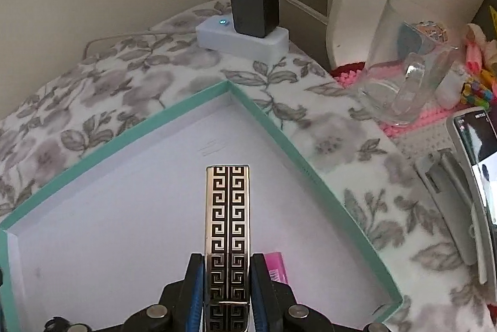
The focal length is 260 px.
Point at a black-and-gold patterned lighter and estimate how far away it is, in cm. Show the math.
Location: (227, 215)
Endpoints: (204, 250), (249, 251)
Size in the image = √((249 - 204)² + (251 - 250)²) = 45 px
Physical size ≈ 2.0 cm
Distance from the camera = focal length · physical size / size in the image = 260 · 2.0 / 45 = 11.6 cm
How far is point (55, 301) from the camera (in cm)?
18.9
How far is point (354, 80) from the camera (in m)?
0.26
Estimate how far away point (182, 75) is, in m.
0.29
